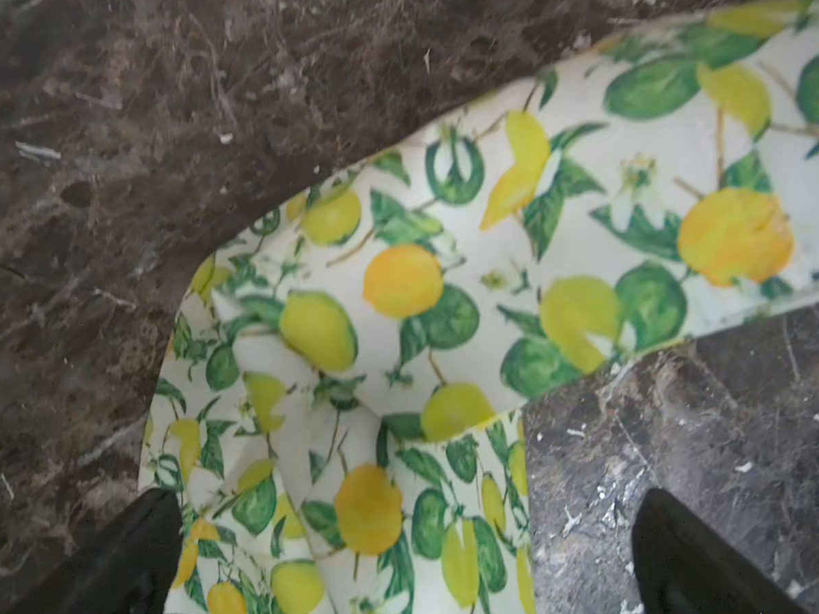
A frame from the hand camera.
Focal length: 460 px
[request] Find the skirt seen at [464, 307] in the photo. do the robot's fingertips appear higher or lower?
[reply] lower
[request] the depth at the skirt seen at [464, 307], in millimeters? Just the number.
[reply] 133
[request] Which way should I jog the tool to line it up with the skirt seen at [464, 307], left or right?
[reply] right
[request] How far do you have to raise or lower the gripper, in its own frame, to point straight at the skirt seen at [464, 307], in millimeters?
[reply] up: 15
